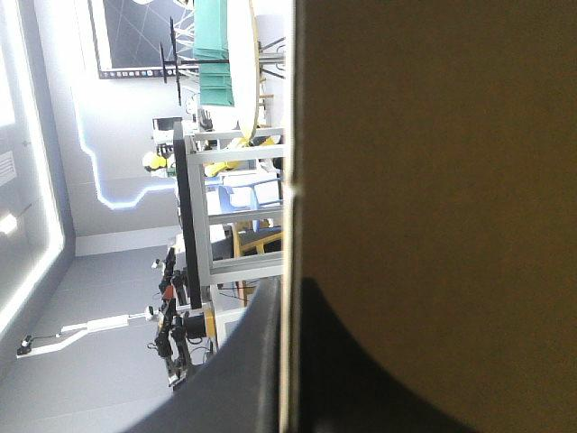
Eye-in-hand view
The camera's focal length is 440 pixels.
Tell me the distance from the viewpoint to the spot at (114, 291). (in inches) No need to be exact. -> 186 inches
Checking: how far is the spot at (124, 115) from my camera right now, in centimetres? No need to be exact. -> 527 centimetres
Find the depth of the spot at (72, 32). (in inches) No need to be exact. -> 195 inches
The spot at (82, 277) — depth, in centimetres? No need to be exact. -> 503 centimetres
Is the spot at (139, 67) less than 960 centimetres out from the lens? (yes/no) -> Yes
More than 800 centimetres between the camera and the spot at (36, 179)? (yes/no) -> No
